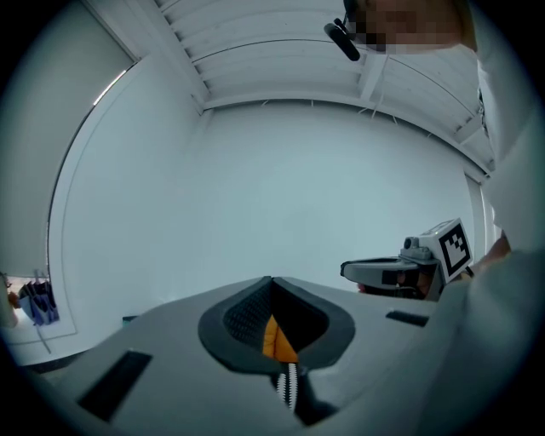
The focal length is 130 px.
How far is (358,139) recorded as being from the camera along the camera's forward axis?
115.2 cm

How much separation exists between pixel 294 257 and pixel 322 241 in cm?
26.9

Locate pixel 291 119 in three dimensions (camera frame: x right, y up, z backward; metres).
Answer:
(0.234, 1.151, -1.285)

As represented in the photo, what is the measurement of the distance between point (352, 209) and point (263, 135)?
3.887 ft

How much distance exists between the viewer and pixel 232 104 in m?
1.44

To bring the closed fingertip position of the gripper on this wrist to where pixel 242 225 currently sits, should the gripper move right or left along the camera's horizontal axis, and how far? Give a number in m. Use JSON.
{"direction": "left", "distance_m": 0.268}

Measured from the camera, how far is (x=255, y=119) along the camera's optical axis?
4.402ft

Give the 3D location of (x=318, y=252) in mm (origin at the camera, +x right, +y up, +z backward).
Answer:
(381, -289, -1001)

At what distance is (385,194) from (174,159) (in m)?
2.33

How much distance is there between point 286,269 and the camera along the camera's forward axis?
100.2cm

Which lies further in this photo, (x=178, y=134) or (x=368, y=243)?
(x=178, y=134)

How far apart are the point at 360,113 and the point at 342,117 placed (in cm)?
34.2

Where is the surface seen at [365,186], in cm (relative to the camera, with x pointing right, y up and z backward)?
(90.0, 29.3, -105.3)

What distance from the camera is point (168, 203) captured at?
122.4 cm

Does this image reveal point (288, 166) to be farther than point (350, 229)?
Yes

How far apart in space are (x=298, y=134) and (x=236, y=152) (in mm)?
698

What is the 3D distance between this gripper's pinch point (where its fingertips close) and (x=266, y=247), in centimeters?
96.7

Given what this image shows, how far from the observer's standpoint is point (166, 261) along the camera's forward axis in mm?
1127

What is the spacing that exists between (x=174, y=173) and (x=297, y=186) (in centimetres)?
142.3

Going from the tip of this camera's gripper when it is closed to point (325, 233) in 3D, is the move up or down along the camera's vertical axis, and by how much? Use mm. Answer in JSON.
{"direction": "down", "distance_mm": 84}

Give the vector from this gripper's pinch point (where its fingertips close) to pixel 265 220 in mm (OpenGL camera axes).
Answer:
(-64, 23, -986)

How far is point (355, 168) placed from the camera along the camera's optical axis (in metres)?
1.09

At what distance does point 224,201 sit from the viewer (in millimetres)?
1174

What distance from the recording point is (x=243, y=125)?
134.3 centimetres

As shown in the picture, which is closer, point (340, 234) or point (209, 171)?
point (340, 234)
